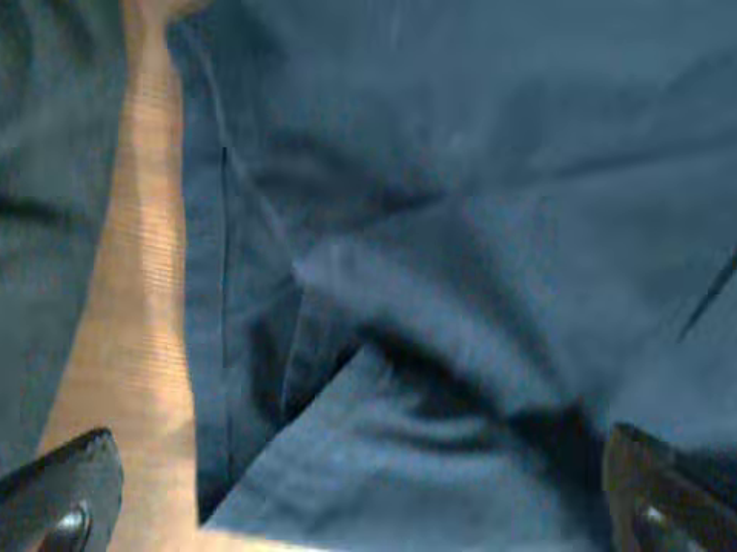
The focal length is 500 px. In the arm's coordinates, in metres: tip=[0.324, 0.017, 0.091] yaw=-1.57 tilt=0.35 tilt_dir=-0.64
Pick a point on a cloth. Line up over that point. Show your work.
Cloth: at (519, 190)
Spot straight below the gripper: (305, 317)
Gap right in the image ≈ 0.088 m
Gap up in the image ≈ 0.050 m
Image right, in the arm's axes = (cos(yaw), sin(yaw)) = (cos(-1.57), sin(-1.57)) = (0.001, -1.000)
Image up, in the arm's axes = (-sin(yaw), cos(yaw)) = (1.000, 0.001)
Move = gap right × image right + gap up × image up = 0.088 × (0.001, -1.000) + 0.050 × (1.000, 0.001) = (0.050, -0.088) m
Target = tip + move = (0.324, 0.017) + (0.050, -0.088) = (0.374, -0.071) m
Length of the move = √(0.050² + (-0.088)²) = 0.101 m
Lined up before the move (within 0.02 m)? 0.101 ≥ 0.02, so no
